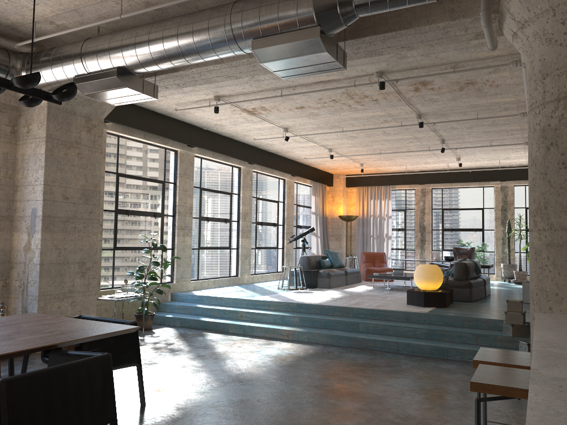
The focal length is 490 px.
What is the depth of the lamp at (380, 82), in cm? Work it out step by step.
Edge pixels: (377, 71), (383, 90)
Real span ≈ 25.4 cm
Apparent span = √((383 − 377)² + (90 − 71)²) = 20 px
Distance from the camera = focal length × real span ÷ apparent span = 490 × 25.4 ÷ 20 = 622.3 cm
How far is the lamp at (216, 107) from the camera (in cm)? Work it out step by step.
Edge pixels: (216, 95), (217, 113)
Real span ≈ 28.3 cm
Apparent span = √((217 − 216)² + (113 − 95)²) = 18 px
Distance from the camera = focal length × real span ÷ apparent span = 490 × 28.3 ÷ 18 = 770.4 cm
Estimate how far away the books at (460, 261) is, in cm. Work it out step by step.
Edge pixels: (452, 262), (471, 259)
Real span ≈ 41.1 cm
Apparent span = √((471 − 452)² + (262 − 259)²) = 19 px
Distance from the camera = focal length × real span ÷ apparent span = 490 × 41.1 ÷ 19 = 1059.9 cm
